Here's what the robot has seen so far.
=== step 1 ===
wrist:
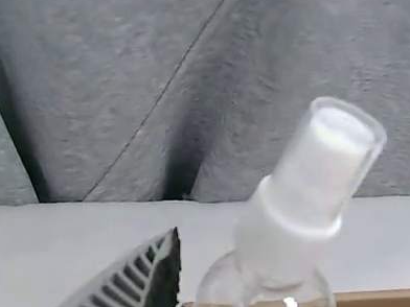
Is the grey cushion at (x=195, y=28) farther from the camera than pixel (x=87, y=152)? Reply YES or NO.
NO.
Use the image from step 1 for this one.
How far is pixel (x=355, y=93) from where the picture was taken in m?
~0.262 metres.
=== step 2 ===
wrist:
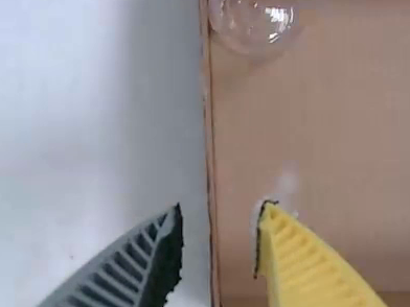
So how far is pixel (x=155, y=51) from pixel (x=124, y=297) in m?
~0.126 metres.
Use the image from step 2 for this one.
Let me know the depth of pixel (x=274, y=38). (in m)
~0.188 metres.
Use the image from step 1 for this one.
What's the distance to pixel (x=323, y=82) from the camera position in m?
~0.257 metres.
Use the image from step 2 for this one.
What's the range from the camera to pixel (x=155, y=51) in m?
~0.199 metres.
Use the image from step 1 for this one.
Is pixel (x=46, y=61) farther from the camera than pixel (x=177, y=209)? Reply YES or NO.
NO.
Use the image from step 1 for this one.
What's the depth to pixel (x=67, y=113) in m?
~0.267 metres.
